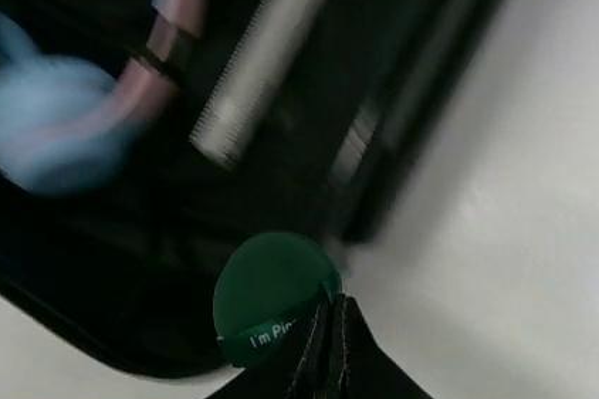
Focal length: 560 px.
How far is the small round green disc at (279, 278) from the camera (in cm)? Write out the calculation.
Real span ≈ 3.9 cm
Endpoints: (215, 333), (318, 245)
Span in pixels = √((318 - 215)² + (333 - 245)²) = 135 px
Distance = focal length · real span / span in pixels = 560 · 3.9 / 135 = 16.2 cm
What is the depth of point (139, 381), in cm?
35.2
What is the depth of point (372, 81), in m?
0.21
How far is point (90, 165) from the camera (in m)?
0.32
